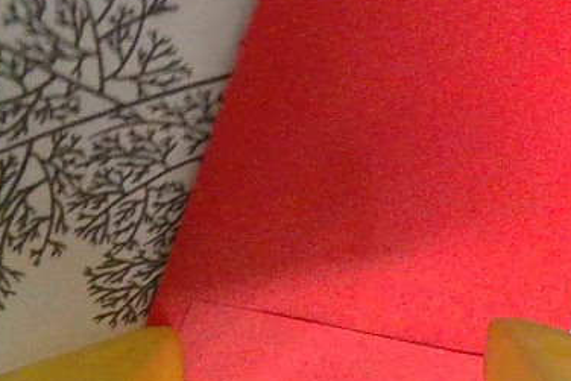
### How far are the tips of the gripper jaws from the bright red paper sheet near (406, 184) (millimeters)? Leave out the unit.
34

